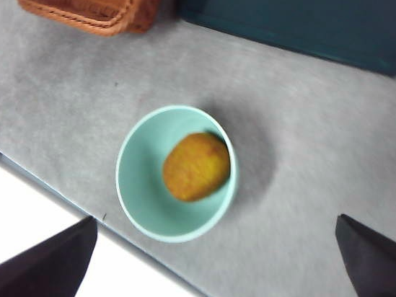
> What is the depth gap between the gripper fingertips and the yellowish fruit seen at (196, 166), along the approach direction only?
16 cm.
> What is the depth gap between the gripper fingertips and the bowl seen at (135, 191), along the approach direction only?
18 cm.
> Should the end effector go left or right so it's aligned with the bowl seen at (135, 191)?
I'm going with left.
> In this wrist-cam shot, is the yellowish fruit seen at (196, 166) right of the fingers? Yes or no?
No
